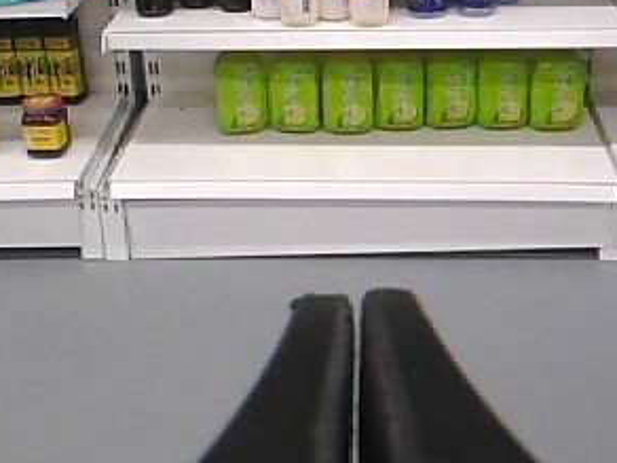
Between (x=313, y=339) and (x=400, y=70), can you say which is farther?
(x=400, y=70)

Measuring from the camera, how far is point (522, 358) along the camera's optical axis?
163.7 cm

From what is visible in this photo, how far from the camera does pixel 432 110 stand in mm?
1945

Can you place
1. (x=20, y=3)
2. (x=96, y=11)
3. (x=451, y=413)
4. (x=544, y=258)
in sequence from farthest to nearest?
(x=96, y=11), (x=544, y=258), (x=20, y=3), (x=451, y=413)

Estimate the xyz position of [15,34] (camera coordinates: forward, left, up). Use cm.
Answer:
(200.2, 56.2, 37.8)

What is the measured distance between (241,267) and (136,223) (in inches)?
7.97

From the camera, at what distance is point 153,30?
1768mm

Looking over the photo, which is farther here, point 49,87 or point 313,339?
point 49,87

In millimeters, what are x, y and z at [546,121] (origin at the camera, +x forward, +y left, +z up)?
(1923, -441, 203)

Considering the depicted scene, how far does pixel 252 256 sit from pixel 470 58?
0.54 metres

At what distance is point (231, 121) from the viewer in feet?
6.43

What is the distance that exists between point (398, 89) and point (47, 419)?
82.6 cm

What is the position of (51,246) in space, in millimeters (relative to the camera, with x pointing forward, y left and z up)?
(1910, 459, -24)

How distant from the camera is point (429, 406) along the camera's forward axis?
0.09 meters

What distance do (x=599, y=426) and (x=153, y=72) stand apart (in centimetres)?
111.3

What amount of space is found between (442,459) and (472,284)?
5.730 ft

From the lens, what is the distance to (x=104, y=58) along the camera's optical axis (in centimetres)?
209.7

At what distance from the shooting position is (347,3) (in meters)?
1.73

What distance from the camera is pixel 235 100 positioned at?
1.93 metres

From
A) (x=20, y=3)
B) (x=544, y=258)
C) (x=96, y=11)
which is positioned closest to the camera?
(x=20, y=3)

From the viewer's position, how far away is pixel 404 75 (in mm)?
1891

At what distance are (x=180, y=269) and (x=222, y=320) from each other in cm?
17.4

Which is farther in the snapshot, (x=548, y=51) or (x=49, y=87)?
(x=49, y=87)
